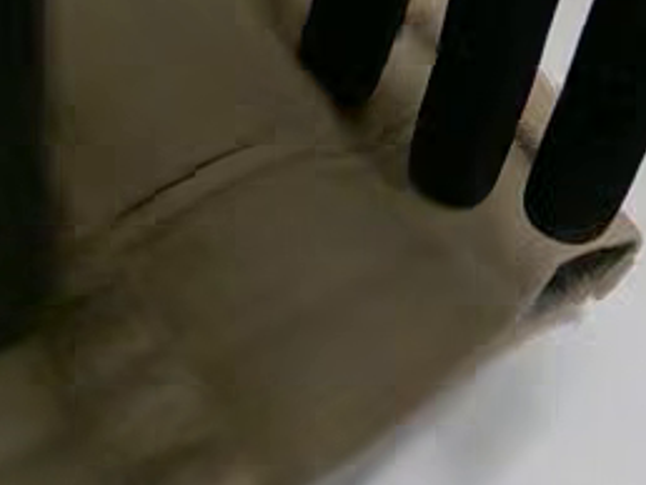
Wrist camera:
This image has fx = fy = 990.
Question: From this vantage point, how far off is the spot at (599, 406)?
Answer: I'd estimate 22.9 cm.

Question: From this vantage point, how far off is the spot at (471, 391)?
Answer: I'd estimate 19.5 cm.

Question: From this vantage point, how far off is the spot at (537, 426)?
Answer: I'd estimate 20.4 cm.

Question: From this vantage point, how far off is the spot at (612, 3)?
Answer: I'd estimate 12.9 cm.

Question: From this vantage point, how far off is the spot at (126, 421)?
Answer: I'd estimate 12.2 cm.

